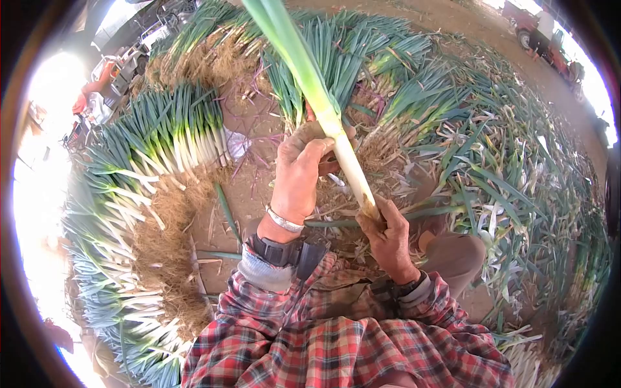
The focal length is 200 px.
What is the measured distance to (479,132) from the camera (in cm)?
78.6

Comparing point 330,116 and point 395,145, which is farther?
point 395,145

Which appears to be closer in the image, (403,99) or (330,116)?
(330,116)

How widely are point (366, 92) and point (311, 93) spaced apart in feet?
3.26

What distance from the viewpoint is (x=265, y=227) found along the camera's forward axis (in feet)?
0.78

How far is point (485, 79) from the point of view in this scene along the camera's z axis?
1.03m

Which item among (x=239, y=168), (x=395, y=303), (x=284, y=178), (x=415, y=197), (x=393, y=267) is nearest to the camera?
(x=284, y=178)

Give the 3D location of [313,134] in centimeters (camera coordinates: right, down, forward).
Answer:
(-0.6, -7.2, 24.6)

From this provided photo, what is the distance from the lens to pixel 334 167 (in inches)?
11.33

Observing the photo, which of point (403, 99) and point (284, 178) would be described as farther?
point (403, 99)

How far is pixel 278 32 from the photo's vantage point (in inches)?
6.08

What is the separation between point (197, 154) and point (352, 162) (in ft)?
3.48

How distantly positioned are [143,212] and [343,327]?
988mm

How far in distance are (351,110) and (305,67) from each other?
920 mm

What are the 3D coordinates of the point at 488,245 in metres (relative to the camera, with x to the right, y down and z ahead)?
(0.816, 0.261, 0.672)

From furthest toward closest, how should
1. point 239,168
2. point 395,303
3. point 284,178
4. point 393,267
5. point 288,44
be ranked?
point 239,168, point 395,303, point 393,267, point 284,178, point 288,44

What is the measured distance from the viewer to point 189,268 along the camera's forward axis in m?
0.81

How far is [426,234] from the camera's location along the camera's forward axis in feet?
2.33

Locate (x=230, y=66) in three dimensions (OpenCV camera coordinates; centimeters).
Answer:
(-63.9, -90.5, 112.6)

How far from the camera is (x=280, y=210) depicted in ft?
0.75

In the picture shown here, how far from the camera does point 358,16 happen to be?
1101 mm

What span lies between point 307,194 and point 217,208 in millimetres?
908

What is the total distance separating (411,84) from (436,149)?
409mm
